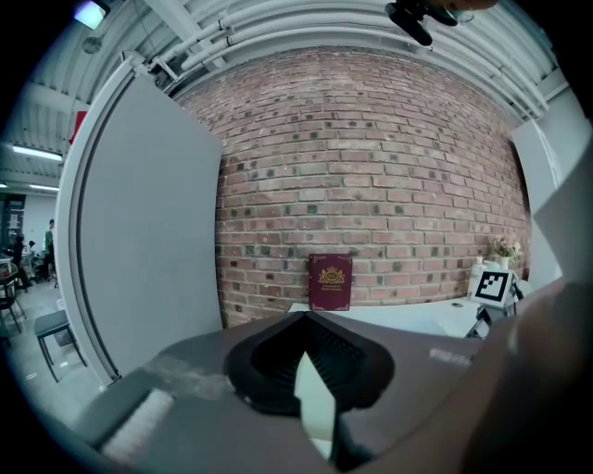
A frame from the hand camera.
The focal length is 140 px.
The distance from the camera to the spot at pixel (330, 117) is 0.53 m.
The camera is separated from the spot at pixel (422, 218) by 0.47 m.
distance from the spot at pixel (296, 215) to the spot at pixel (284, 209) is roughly 0.05 m
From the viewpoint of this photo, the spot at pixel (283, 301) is 0.58 m away.
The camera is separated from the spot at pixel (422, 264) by 0.47 m.
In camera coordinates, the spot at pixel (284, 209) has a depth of 0.57 m.
